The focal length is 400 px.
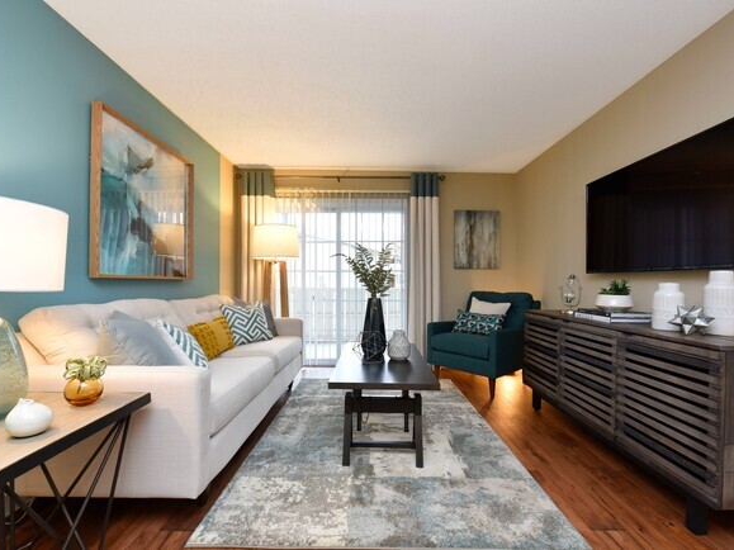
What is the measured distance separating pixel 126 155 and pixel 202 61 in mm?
805

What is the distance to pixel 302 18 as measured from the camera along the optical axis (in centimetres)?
210

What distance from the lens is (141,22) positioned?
2.17 m

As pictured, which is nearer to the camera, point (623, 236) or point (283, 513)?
point (283, 513)

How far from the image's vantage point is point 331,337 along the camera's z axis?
4.95 metres

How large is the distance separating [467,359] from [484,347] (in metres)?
0.24

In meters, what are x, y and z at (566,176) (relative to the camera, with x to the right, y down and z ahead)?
(1.90, -0.93, 3.72)

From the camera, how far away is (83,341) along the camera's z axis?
73.4 inches

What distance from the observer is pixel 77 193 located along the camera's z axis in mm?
2280

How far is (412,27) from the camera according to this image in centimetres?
215

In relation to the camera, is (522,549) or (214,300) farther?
(214,300)

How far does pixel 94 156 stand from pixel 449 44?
2.19 metres

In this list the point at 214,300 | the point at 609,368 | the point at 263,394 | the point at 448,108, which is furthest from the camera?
the point at 214,300

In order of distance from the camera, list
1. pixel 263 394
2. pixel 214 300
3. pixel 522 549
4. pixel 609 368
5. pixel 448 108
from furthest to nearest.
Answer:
pixel 214 300, pixel 448 108, pixel 263 394, pixel 609 368, pixel 522 549

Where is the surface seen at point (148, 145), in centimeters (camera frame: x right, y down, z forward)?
(-161, -96, 296)

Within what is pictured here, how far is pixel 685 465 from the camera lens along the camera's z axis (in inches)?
64.9

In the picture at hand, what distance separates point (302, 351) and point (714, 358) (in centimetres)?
343

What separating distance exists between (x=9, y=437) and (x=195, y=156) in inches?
122

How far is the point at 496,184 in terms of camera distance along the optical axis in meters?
5.02

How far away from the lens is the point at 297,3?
199 centimetres

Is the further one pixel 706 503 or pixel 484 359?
pixel 484 359

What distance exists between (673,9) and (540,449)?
2.51m

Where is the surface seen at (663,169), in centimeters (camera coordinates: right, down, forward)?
(180, -64, 235)
